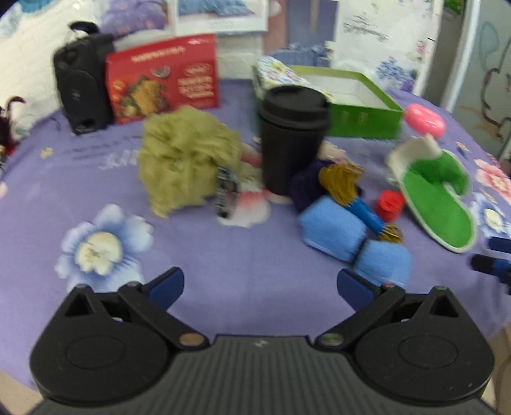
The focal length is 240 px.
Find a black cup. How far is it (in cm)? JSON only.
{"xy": [292, 137], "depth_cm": 22.6}
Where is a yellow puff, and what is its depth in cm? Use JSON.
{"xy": [188, 160], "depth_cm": 23.3}
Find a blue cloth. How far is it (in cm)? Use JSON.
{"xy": [348, 236], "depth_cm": 21.2}
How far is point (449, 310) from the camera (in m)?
0.066
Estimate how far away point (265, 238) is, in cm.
25.2
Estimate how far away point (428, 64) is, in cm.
49.1
